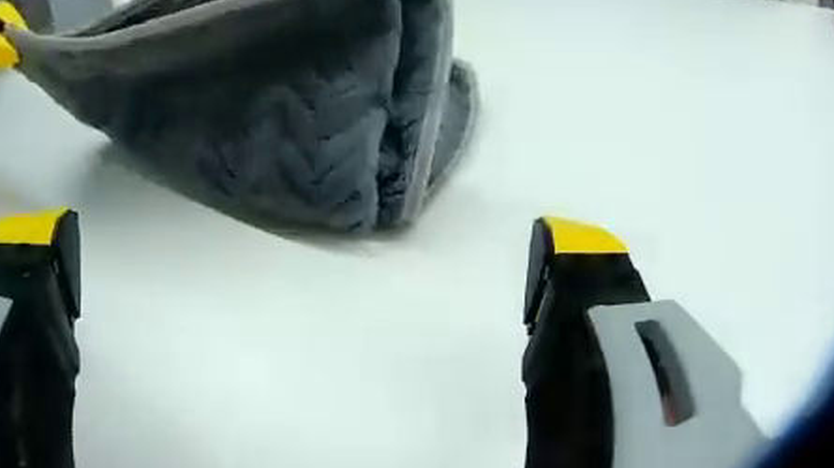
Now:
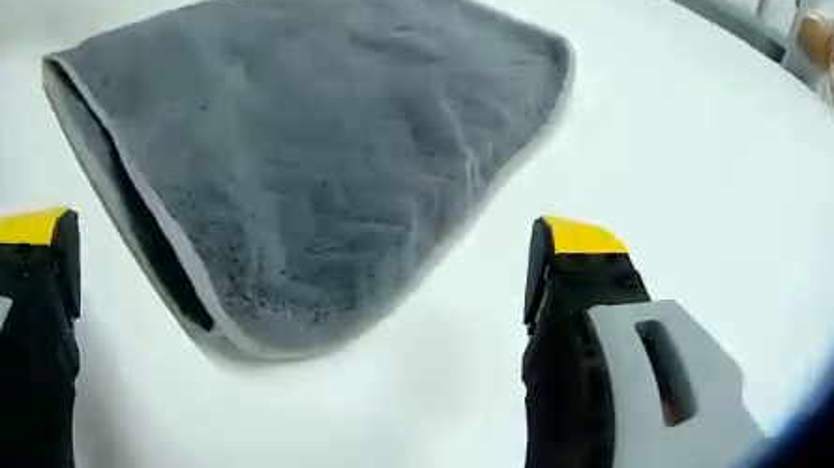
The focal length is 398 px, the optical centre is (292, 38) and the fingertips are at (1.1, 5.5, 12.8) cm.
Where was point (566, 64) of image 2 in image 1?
[467, 86]
